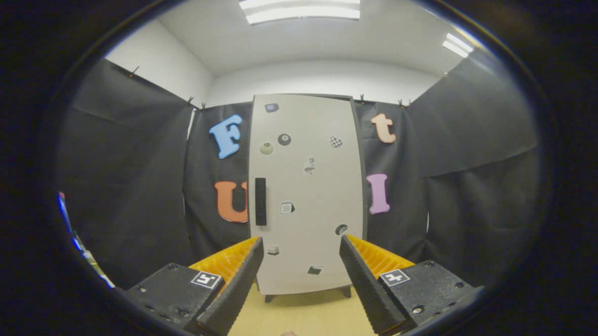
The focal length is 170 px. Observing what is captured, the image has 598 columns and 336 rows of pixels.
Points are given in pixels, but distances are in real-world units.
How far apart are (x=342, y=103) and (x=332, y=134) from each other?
14.1 centimetres

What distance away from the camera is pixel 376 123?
1.129m

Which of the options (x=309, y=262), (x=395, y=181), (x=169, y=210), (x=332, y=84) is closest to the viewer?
(x=309, y=262)

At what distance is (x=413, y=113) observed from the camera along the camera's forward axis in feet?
3.431

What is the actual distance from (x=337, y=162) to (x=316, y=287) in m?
0.409

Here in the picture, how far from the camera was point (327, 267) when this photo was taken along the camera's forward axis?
1.176 ft

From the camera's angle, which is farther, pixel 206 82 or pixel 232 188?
pixel 206 82

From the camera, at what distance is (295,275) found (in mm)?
344

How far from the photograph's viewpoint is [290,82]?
5.119 ft

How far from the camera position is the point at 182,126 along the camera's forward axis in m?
0.955

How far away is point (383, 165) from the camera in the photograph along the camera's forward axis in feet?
3.484

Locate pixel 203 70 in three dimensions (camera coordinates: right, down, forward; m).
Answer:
(-1.242, -1.510, 1.532)

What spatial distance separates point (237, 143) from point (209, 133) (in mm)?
274

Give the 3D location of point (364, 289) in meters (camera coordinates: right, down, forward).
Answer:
(0.043, 0.088, 0.071)

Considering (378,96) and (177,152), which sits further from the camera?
(378,96)

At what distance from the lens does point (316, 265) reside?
1.171 ft

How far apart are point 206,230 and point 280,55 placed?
2296 millimetres
